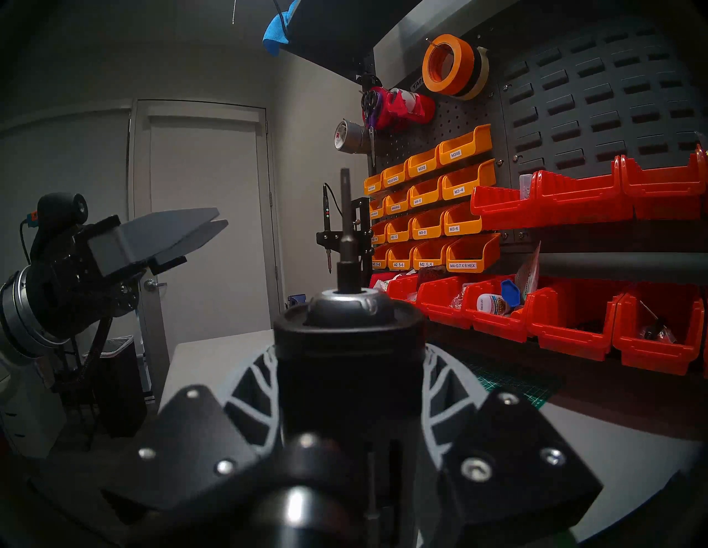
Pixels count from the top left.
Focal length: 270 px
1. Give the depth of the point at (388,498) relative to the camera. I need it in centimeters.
Roughly 9.2 centimeters.
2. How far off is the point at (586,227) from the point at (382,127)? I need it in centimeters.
I get 54.7 centimeters.
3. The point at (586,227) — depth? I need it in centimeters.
Maybe 39.1 centimeters.
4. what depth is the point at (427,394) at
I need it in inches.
Maybe 3.4 inches.
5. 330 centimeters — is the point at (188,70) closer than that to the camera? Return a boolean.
True
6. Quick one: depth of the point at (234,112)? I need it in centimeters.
Close to 208.4 centimeters.
